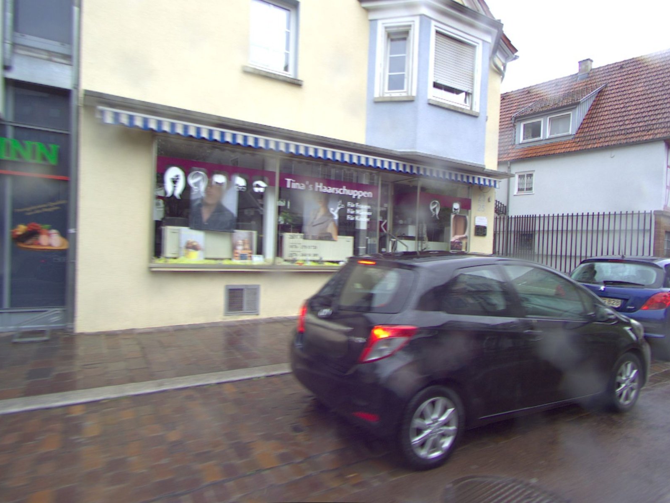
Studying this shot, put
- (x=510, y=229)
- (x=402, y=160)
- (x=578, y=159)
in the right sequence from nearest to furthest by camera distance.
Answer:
(x=402, y=160) → (x=578, y=159) → (x=510, y=229)

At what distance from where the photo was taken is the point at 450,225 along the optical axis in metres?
10.2

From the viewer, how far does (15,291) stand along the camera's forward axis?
19.7 feet

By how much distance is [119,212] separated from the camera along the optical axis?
636cm

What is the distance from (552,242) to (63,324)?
64.4ft

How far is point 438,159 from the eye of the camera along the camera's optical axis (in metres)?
9.36

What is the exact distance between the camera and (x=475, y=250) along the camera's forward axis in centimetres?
1091

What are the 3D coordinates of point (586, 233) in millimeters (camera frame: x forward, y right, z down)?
(18553, 11075, -747)

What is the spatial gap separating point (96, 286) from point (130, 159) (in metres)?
1.96

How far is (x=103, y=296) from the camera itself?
20.6 ft

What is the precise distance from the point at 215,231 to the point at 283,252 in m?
1.37

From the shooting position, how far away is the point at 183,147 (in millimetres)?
7473

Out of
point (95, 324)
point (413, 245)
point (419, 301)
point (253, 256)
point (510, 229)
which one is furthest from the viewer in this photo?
point (510, 229)

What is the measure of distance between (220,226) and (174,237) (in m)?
0.80

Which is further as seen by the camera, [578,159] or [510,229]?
[510,229]

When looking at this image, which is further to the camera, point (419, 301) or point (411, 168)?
point (411, 168)

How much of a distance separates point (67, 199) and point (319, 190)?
4.38 meters

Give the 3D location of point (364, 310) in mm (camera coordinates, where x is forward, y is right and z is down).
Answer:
(3069, 215, 422)

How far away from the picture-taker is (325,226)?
8.47 meters

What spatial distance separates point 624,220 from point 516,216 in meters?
4.46

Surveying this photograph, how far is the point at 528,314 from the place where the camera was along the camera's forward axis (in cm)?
348

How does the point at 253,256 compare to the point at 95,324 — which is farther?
the point at 253,256

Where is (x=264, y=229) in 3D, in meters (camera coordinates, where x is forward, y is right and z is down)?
(7.80, -1.34, -0.41)
